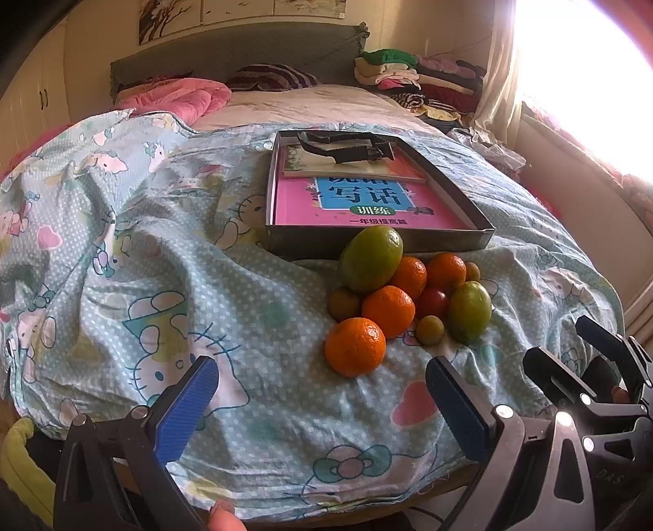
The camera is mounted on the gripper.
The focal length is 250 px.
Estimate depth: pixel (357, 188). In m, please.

0.298

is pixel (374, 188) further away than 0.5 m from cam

no

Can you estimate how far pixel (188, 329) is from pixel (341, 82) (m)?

2.154

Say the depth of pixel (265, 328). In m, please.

0.166

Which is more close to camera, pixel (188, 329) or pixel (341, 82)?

pixel (188, 329)

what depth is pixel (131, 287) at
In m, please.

0.163

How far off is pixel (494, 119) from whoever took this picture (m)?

1.193

